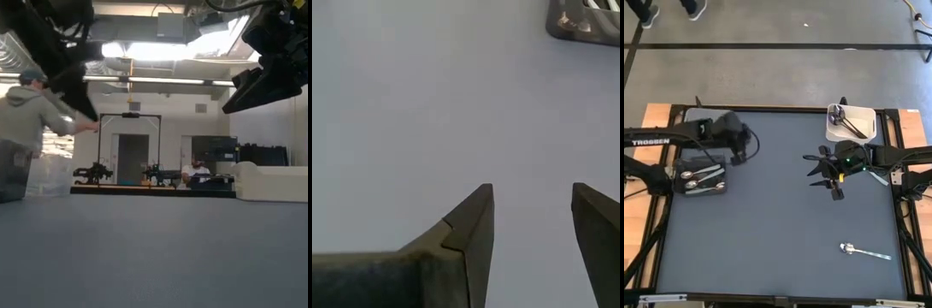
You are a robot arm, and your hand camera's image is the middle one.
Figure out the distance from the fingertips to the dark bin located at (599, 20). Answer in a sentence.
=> The dark bin located at (599, 20) lies roughly 12.9 in from the fingertips.
